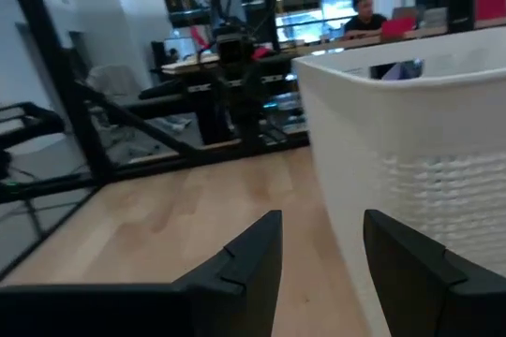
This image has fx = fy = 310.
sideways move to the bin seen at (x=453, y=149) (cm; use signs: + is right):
+4.2
